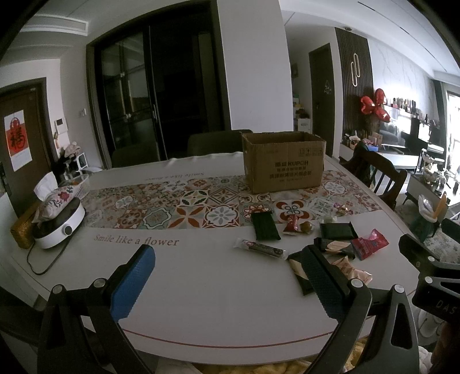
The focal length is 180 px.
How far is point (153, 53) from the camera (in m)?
1.244
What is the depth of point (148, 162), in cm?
95.1
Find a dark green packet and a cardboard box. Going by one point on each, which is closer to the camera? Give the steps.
Dark green packet: pixel (262, 220), depth ≈ 39.6 cm
Cardboard box: pixel (280, 161), depth ≈ 45.8 cm
Comparison: 39.6 < 45.8
Closer: dark green packet
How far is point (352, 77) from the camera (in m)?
1.640
